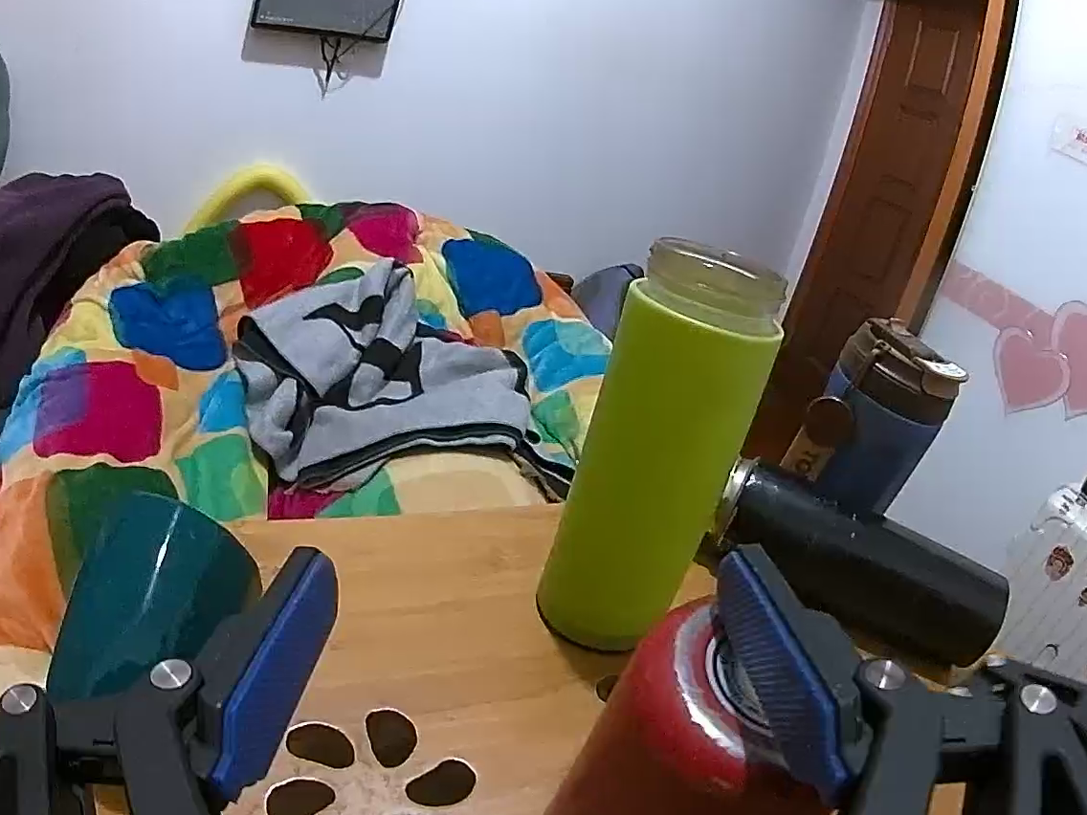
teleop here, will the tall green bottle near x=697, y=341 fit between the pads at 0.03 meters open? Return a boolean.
false
